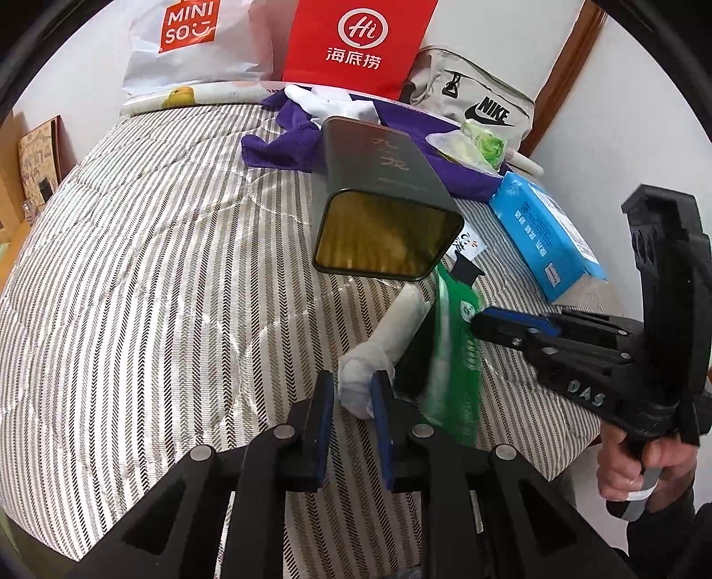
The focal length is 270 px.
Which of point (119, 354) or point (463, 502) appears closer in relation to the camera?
point (463, 502)

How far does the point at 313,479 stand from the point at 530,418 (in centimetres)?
16.9

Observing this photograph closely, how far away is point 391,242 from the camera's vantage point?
0.502ft

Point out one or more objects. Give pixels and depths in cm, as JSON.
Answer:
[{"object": "dark green rectangular metal tin", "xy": [378, 200], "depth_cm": 12.7}]

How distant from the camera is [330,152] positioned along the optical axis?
0.472 ft

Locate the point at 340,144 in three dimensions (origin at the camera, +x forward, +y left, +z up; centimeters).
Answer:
(14.8, 0.7, 10.2)

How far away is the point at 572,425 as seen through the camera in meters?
0.16

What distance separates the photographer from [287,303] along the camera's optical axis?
15.1 centimetres

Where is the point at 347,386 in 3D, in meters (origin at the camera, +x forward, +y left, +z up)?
(0.124, 0.002, -0.036)

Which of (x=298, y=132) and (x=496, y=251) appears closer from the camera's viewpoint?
(x=298, y=132)

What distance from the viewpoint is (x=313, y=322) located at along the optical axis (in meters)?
0.15

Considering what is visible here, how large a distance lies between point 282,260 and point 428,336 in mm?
100

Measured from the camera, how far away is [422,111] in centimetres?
36.9

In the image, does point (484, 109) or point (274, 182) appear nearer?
point (274, 182)

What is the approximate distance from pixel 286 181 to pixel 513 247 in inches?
9.86

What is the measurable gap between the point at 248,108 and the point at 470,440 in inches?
18.03

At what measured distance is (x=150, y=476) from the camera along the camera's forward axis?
0.08 metres

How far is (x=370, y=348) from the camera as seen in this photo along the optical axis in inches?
5.34
